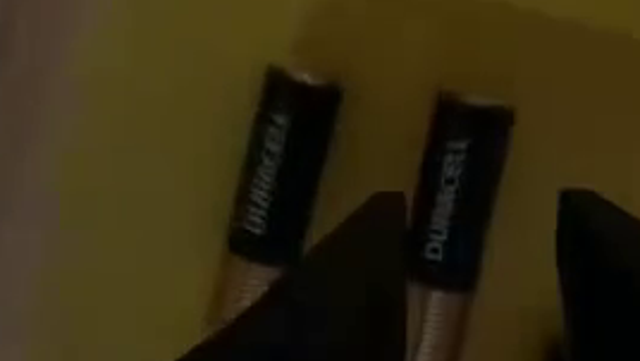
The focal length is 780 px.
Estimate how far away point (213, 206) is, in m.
0.14
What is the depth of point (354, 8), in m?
0.14
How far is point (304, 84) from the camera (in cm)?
13.0
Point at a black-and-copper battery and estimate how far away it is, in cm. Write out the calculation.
Location: (285, 149)
Edges: (237, 193), (311, 211)
Size in pixels = sqrt((311 - 237)^2 + (211 - 193)^2) = 76 px
True size ≈ 1.3 cm
Distance = focal length * true size / size in pixels = 780 * 1.3 / 76 = 13.3 cm
